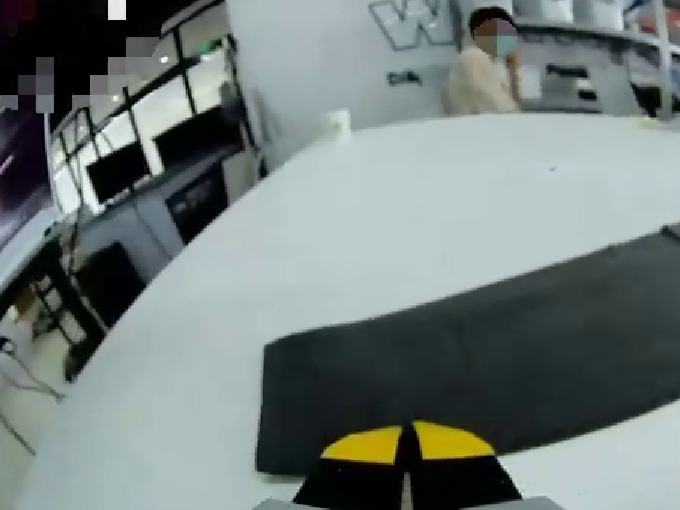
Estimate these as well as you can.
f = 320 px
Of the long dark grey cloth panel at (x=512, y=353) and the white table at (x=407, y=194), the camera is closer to the long dark grey cloth panel.
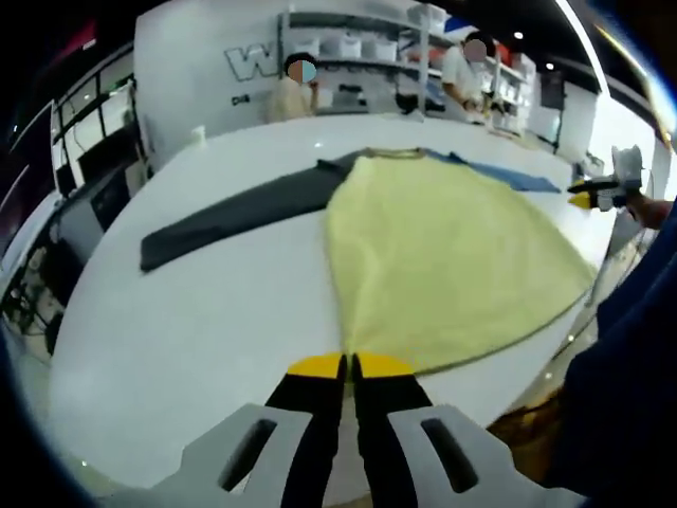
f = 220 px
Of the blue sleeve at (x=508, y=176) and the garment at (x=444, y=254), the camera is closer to the garment.
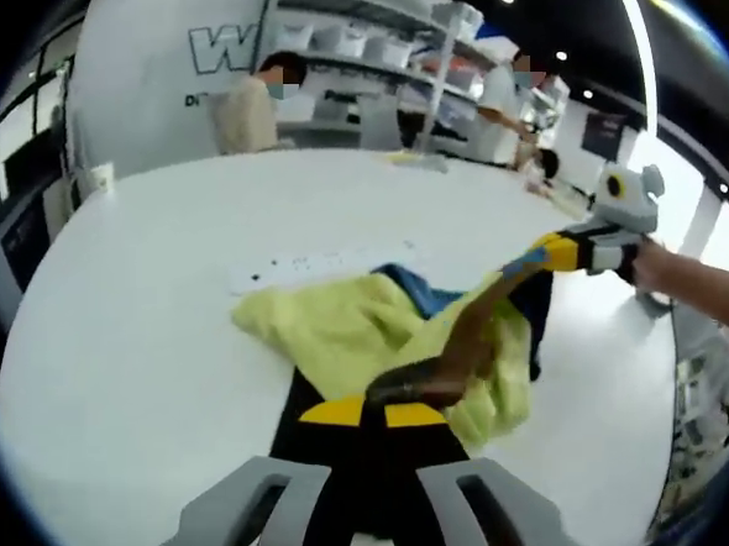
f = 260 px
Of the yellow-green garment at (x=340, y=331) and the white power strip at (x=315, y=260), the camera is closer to the yellow-green garment.
